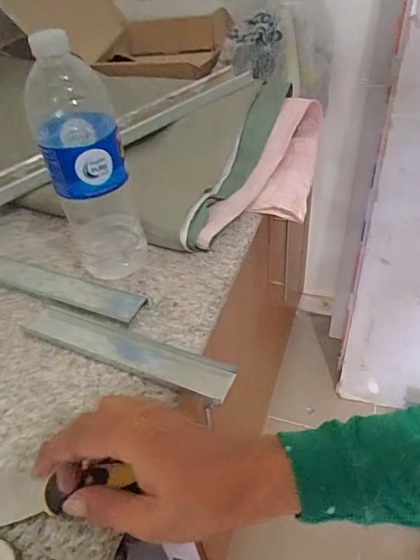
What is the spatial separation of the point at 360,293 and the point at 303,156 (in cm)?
61.3

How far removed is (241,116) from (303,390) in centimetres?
96.1

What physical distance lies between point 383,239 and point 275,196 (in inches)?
20.66

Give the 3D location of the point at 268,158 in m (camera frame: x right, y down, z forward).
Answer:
(0.082, -0.171, 0.632)

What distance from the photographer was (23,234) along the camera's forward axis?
0.60 metres

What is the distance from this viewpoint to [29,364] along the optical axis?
0.44 meters

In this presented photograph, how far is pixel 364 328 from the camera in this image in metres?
1.21

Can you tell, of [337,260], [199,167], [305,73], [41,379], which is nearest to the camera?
[41,379]

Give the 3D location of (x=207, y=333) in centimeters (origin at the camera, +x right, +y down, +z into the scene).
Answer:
(-0.3, 5.4, 45.5)

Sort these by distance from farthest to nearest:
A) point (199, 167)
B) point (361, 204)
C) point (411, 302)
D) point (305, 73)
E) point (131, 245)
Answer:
point (361, 204), point (411, 302), point (305, 73), point (199, 167), point (131, 245)

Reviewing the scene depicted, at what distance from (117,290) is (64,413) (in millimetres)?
147

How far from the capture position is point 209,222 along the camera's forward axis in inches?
21.59

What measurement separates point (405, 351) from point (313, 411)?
330 mm

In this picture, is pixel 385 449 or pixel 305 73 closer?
pixel 385 449

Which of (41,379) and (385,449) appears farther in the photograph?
(41,379)

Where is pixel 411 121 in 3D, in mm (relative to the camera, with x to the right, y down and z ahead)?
(392, -309, 875)

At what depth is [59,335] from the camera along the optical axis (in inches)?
18.16

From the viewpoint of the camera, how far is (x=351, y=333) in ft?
4.06

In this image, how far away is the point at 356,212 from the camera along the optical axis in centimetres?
129.5

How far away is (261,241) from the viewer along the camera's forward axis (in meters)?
0.81

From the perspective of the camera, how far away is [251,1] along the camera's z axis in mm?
960

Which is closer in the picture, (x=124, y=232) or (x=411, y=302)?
(x=124, y=232)

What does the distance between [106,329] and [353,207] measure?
1.00m
